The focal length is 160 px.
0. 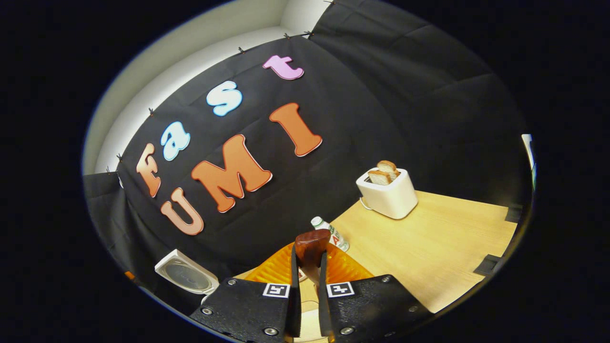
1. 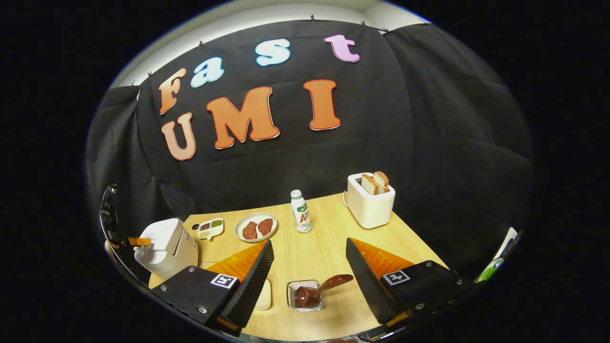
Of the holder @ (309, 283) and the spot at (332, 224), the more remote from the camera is the spot at (332, 224).
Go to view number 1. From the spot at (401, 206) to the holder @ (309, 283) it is 90.1 cm.
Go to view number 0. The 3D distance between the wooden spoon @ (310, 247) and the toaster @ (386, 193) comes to 39.2 cm.
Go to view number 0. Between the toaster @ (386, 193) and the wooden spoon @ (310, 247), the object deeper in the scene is the toaster.
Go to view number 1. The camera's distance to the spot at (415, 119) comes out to 70.1 cm.
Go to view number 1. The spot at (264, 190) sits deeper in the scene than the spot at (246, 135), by 12.5 cm.
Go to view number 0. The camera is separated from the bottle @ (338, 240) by 47.3 cm.
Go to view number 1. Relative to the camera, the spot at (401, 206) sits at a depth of 93.1 cm.
